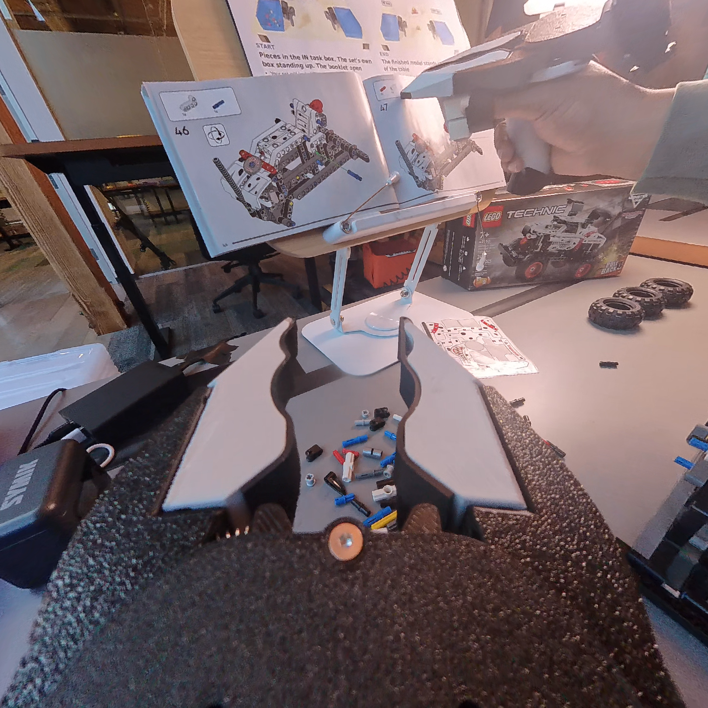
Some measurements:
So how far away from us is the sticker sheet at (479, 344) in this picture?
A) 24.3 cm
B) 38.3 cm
B) 38.3 cm
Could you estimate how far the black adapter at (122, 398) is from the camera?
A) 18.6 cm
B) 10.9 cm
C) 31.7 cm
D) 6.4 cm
C) 31.7 cm
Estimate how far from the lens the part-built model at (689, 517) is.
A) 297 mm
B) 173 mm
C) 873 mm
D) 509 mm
B) 173 mm
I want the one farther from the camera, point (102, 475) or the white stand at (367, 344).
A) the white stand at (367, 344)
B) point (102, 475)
A) the white stand at (367, 344)
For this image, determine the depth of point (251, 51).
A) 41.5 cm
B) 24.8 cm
B) 24.8 cm
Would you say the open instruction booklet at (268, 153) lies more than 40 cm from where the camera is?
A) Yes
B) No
B) No
